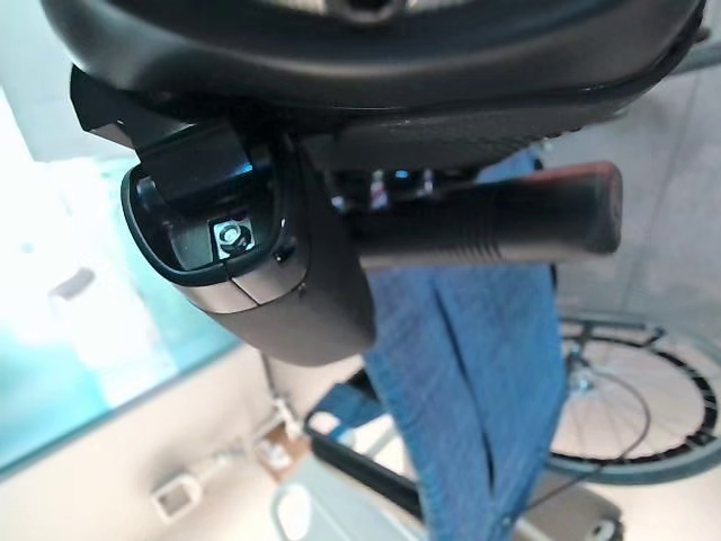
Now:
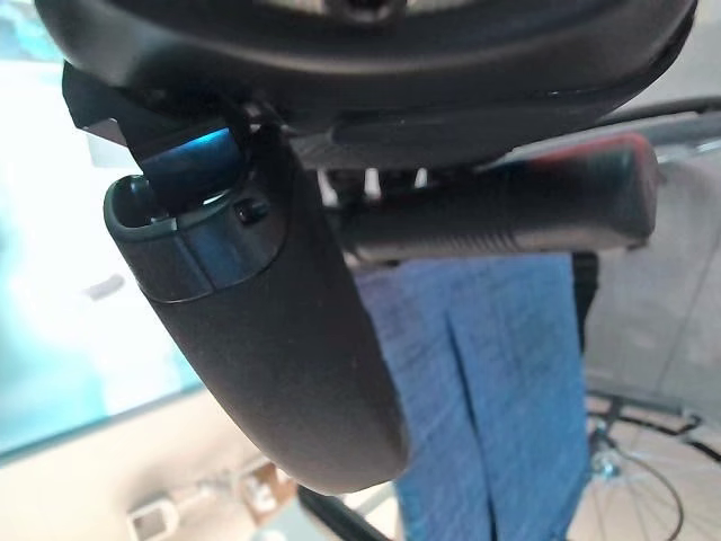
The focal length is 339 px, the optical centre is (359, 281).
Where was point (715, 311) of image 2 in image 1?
[672, 232]
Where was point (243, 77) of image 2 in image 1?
on the gripper
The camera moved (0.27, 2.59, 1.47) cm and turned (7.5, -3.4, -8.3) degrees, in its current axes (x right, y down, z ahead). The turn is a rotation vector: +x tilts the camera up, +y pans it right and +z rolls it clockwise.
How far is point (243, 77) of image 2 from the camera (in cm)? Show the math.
In image 1: it moves with the camera, so can't triangulate
Depth ≈ 4.9 cm
